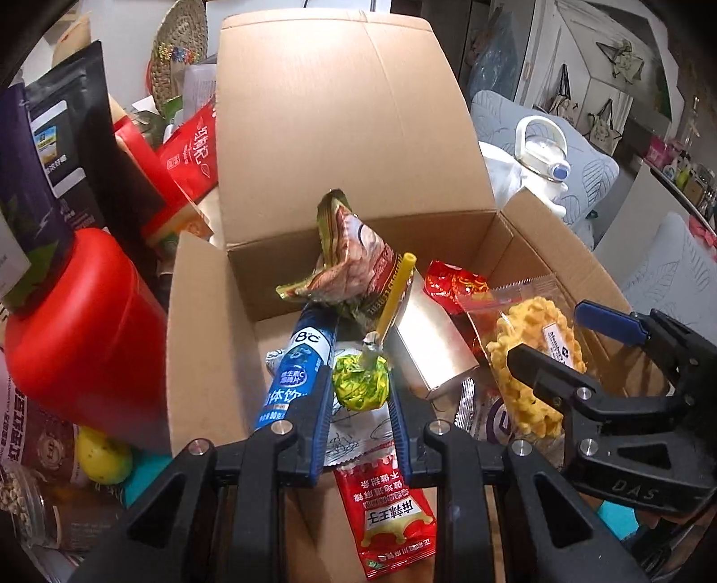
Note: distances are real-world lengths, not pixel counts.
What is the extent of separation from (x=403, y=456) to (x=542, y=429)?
0.109m

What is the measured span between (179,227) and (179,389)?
132mm

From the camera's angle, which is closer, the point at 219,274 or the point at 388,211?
the point at 219,274

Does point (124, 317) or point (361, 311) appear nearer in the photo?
point (124, 317)

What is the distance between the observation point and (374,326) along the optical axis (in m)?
0.177

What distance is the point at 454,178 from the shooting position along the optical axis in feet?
0.667

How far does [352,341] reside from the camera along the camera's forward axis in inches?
7.41

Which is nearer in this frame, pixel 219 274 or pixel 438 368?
pixel 219 274

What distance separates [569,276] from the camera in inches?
6.62

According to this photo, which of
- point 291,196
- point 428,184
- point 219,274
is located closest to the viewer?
point 219,274

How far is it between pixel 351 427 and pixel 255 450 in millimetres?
81

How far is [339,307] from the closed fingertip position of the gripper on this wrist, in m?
0.054

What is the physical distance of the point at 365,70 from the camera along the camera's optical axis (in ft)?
0.571

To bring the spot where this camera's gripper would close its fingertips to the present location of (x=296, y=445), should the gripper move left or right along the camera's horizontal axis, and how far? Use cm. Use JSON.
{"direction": "left", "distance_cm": 1.8}

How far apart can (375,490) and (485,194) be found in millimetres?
252

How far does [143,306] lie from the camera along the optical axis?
107mm

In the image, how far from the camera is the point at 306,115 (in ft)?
0.544

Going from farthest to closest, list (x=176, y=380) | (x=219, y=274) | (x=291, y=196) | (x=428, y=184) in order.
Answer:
(x=428, y=184)
(x=291, y=196)
(x=219, y=274)
(x=176, y=380)

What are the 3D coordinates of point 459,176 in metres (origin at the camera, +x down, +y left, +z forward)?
(-0.107, -0.086, 0.204)

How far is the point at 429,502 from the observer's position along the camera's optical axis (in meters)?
0.153

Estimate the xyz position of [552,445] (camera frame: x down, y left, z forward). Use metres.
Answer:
(0.098, -0.134, 0.135)

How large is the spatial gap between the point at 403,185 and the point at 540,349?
0.147 metres

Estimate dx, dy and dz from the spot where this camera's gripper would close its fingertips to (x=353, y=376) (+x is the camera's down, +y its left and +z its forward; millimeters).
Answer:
(-6, 1, -24)

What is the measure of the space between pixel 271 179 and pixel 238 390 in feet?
0.435

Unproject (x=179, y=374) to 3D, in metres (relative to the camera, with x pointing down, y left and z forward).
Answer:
(0.027, 0.068, 0.087)

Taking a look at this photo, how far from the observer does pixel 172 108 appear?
264mm

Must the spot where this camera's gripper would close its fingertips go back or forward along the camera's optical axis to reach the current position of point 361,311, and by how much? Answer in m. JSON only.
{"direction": "forward", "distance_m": 0.040}
